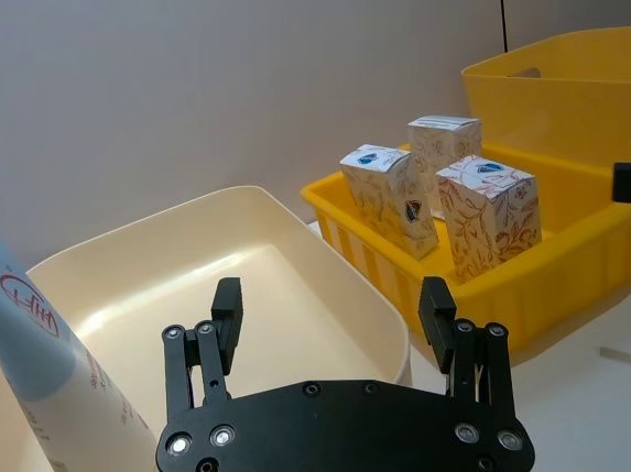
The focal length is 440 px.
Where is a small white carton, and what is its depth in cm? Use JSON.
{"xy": [380, 174], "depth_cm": 34.8}
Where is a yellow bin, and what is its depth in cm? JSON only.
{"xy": [558, 97], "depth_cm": 40.2}
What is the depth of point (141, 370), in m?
0.362
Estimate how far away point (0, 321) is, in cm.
16.8
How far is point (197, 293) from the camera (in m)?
0.445
